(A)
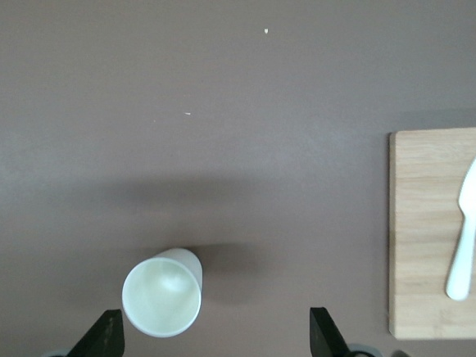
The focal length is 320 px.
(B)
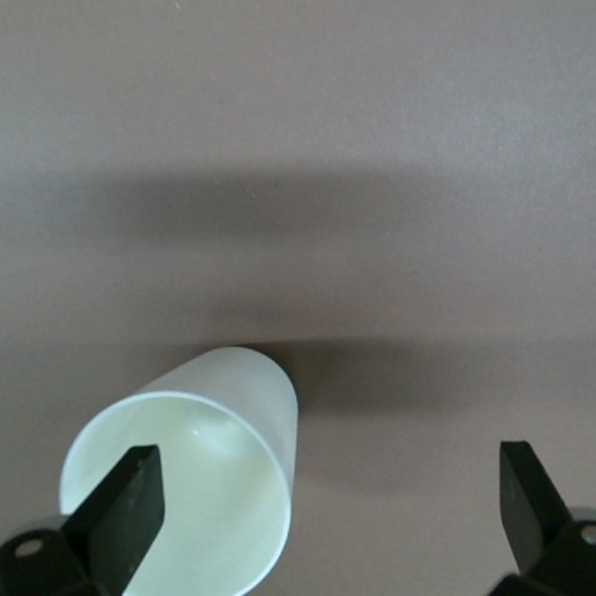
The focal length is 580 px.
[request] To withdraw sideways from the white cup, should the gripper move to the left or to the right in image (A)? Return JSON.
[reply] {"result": "right"}
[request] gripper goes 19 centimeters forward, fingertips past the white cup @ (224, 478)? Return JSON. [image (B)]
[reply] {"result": true}
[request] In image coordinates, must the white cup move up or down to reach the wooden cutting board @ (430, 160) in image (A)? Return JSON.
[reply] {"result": "up"}
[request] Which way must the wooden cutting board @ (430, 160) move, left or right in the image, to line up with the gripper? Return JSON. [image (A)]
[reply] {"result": "left"}
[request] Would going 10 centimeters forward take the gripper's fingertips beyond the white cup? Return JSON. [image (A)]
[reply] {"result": false}
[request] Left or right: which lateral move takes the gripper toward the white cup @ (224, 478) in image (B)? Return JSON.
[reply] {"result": "left"}
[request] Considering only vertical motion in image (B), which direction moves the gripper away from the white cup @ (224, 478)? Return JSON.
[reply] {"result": "up"}
